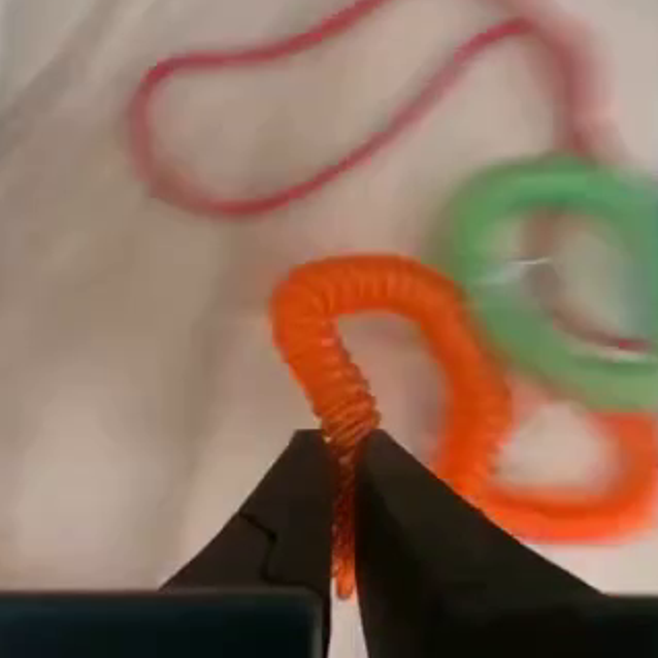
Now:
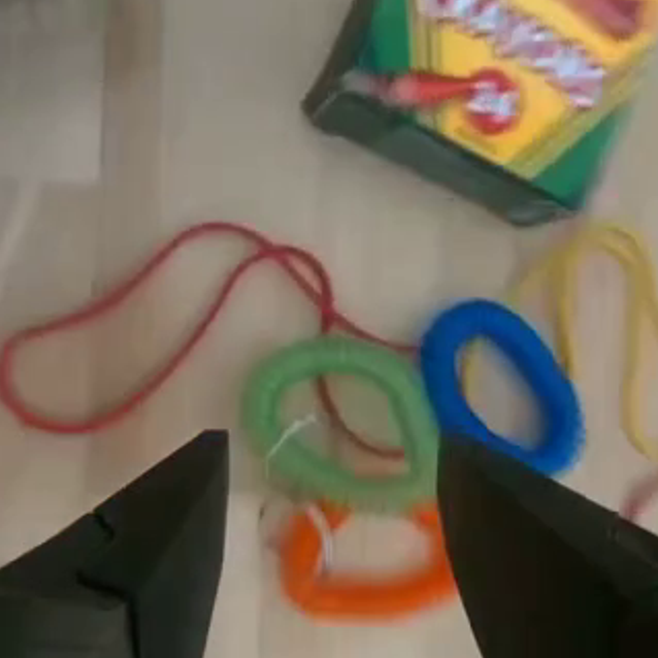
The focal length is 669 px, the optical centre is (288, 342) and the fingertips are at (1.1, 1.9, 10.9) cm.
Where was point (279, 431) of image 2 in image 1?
[487, 269]
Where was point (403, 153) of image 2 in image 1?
out of view
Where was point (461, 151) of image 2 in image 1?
out of view
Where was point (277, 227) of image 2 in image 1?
out of view
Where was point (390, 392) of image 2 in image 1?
[633, 257]
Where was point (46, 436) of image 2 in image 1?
[183, 212]
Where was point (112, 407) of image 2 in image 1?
[276, 190]
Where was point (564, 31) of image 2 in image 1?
out of view
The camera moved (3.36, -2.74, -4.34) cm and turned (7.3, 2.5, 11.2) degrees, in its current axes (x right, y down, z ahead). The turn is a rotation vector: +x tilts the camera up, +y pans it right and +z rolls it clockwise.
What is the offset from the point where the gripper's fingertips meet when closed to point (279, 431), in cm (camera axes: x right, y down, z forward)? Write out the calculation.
Same point in image 1: (487, 269)
Lens distortion: small
Without the rotation = (487, 269) rotated by (-7.3, -2.5, -11.2) degrees = (445, 321)
Disparity in x = 445 - 279 = 166 px
Pixels from centre = 445 - 288 = 157 px
Depth = (focal length * move right - pixels from centre * move ahead) / disparity = (669 * 3.36 - 157 * (-4.34)) / 166 = (2247.84 - (-681.38)) / 166 = 2929.22 / 166 = 17.6 cm
Right of the camera = (x - centre x) * depth / focal length = (279 - 288) * 17.6 / 669 = -0.2 cm
Down from the camera = (y - centre y) * depth / focal length = (431 - 342) * 17.6 / 669 = 2.3 cm
From the fingertips = (right, down, depth) - fingertips = (-0.2, 2.3, 17.6) - (1.1, 1.9, 10.9) = (-1.3, 0.4, 6.7) cm
Between the fingers? no
